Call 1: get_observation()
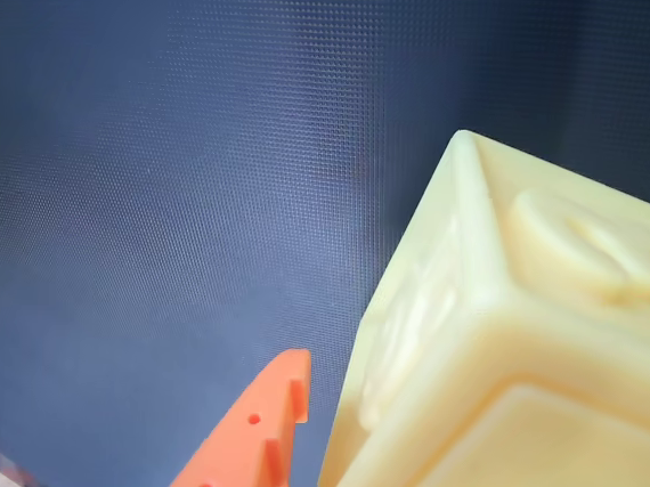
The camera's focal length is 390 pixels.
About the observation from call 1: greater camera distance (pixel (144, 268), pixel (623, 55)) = pixel (144, 268)
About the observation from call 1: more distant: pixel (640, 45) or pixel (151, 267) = pixel (151, 267)
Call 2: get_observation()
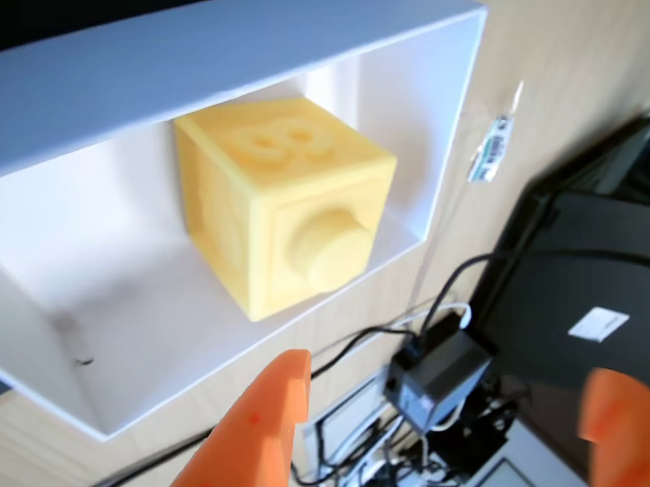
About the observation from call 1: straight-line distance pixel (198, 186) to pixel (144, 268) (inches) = 3.0
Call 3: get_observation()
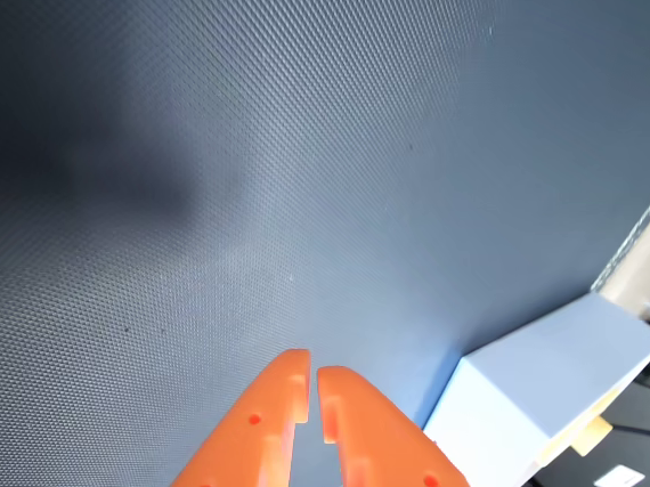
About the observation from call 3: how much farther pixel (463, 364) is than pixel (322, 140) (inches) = 9.2
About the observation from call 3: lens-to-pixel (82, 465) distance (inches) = 7.0
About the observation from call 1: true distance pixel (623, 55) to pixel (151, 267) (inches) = 9.3
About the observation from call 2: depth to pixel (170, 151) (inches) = 6.6
